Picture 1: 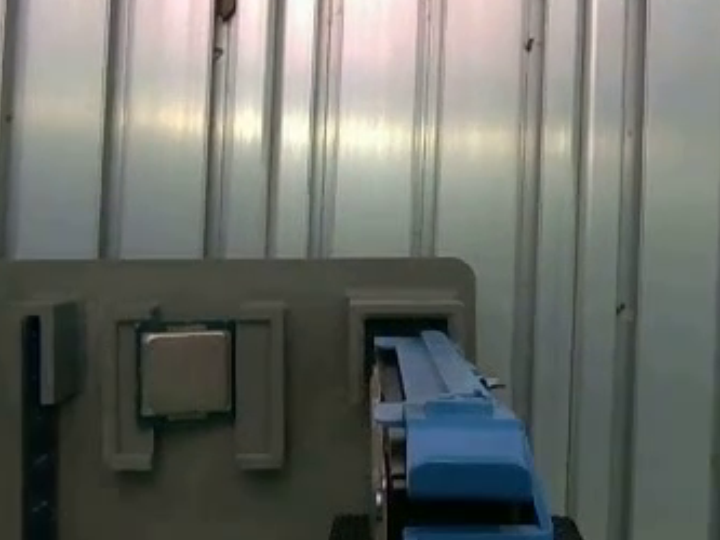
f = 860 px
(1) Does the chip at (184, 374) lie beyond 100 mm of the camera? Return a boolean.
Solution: True
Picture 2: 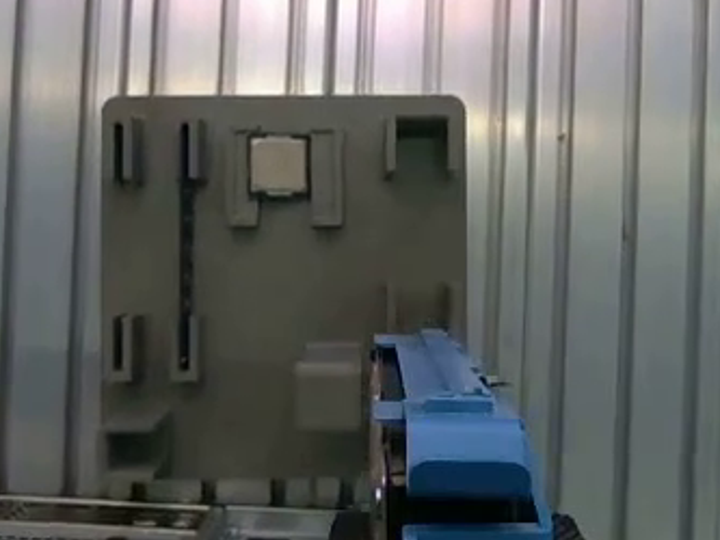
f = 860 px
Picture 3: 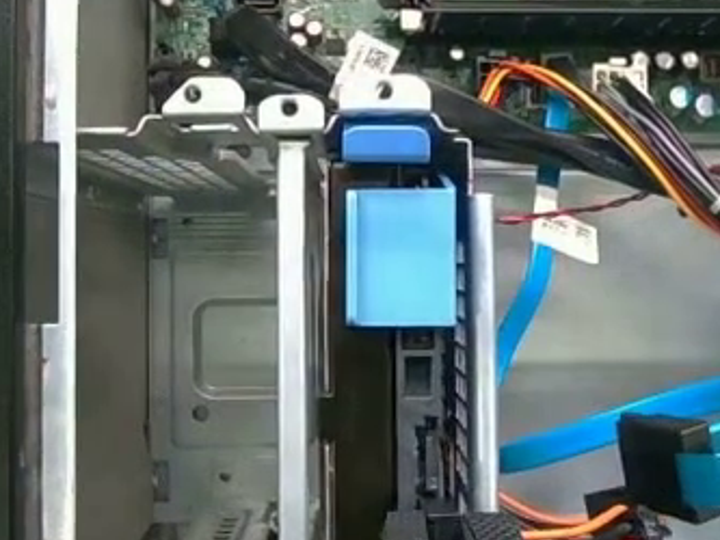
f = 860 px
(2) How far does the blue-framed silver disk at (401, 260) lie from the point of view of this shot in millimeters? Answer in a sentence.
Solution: The blue-framed silver disk at (401, 260) is at a depth of 162 mm.
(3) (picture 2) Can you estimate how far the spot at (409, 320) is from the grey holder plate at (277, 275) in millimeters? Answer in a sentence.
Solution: The straight-line distance between the grey holder plate at (277, 275) and the spot at (409, 320) is 79 mm.
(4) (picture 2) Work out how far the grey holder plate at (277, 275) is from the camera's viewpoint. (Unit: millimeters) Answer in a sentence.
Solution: The camera's distance to the grey holder plate at (277, 275) comes out to 490 mm.
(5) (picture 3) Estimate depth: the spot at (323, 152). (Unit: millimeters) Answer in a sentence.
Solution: The distance between the lens and the spot at (323, 152) is 173 mm.
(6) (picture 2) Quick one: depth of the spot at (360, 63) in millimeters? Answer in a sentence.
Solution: The spot at (360, 63) has a depth from the camera of 495 mm.
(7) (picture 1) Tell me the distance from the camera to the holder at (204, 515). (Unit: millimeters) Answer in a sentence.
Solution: Measured from the camera, the holder at (204, 515) is 324 mm away.
